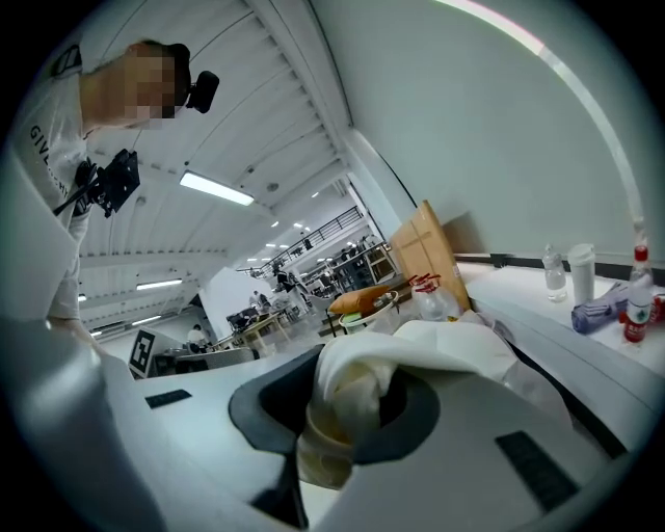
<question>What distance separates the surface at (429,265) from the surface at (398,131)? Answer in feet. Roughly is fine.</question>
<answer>4</answer>
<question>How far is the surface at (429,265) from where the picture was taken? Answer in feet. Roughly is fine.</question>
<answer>4</answer>
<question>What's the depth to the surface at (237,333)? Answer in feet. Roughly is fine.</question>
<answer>8</answer>
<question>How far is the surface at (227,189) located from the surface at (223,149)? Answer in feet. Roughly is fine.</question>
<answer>2</answer>
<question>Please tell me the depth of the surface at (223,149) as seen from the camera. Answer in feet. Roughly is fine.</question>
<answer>5</answer>
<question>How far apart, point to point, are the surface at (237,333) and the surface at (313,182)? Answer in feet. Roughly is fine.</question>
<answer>11</answer>
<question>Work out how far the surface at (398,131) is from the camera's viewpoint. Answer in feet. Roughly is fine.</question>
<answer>3</answer>
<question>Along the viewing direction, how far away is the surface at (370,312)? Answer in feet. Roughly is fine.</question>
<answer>4</answer>
